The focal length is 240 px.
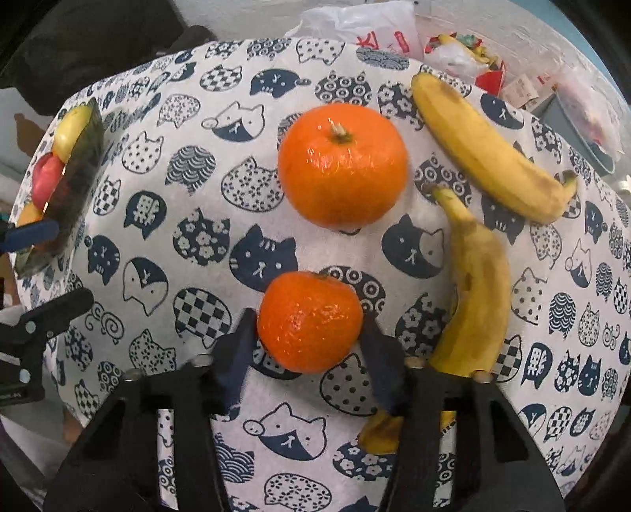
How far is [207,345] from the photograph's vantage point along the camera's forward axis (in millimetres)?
131

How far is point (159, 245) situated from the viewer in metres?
0.142

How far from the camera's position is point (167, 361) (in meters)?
0.130

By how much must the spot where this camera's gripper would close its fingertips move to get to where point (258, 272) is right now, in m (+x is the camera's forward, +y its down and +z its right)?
(0.007, -0.027, -0.028)

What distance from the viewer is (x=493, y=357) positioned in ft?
0.273

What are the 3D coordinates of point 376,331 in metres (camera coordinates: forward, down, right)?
(0.097, 0.033, 0.030)

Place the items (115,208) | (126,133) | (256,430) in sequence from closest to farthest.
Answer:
(256,430) < (115,208) < (126,133)

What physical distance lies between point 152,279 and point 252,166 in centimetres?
10.1

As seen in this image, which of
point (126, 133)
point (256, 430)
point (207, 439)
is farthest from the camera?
point (126, 133)

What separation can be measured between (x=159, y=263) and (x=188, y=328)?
0.154 feet

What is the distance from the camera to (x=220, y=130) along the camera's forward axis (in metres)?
0.153

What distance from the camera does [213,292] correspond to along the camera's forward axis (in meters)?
0.136

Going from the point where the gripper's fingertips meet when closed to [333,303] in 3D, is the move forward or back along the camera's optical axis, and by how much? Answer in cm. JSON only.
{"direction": "back", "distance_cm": 3.5}

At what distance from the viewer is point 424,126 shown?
0.130m

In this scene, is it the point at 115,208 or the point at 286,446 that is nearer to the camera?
the point at 286,446

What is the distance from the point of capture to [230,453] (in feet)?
0.361

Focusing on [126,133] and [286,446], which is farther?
[126,133]

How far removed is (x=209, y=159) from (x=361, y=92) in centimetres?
11.6

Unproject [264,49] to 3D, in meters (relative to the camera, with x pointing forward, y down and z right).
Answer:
(0.153, -0.179, -0.035)

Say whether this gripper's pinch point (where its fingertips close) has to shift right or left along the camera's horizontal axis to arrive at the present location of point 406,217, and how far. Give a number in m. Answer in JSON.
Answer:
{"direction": "right", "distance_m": 0.058}

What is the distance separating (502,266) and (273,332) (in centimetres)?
11.6

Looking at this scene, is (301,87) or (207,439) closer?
(207,439)

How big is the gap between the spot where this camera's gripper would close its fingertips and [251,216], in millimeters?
69

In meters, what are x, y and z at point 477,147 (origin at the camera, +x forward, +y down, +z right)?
(0.101, -0.060, 0.096)

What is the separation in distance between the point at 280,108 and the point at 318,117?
0.244 ft

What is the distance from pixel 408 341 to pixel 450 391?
0.059 metres

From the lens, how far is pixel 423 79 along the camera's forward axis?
0.109 meters
